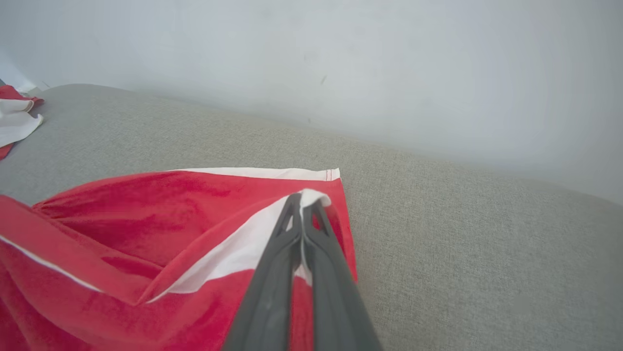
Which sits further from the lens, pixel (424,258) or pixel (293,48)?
That's pixel (293,48).
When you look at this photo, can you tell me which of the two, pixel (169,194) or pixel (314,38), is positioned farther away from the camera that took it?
Pixel (314,38) sits farther back.
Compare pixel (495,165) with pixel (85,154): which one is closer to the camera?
That's pixel (85,154).
